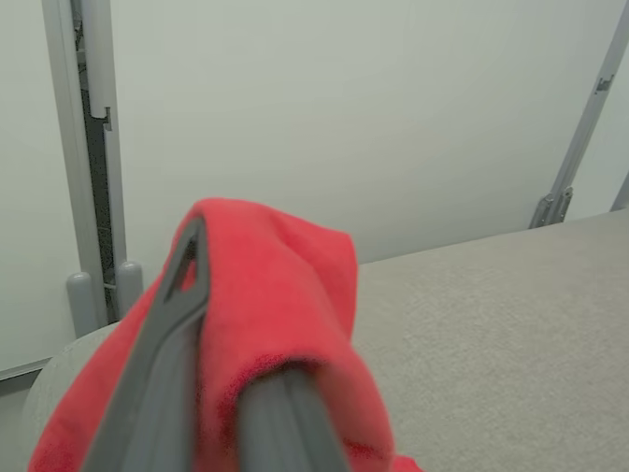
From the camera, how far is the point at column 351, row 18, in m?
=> Roughly 0.681 m.
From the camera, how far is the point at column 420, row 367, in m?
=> Roughly 0.443 m.
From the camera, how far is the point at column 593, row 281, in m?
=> Roughly 0.610 m.
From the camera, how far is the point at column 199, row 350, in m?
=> Roughly 0.070 m.
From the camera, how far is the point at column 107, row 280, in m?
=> Roughly 0.709 m.
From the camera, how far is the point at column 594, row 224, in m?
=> Roughly 0.762 m.
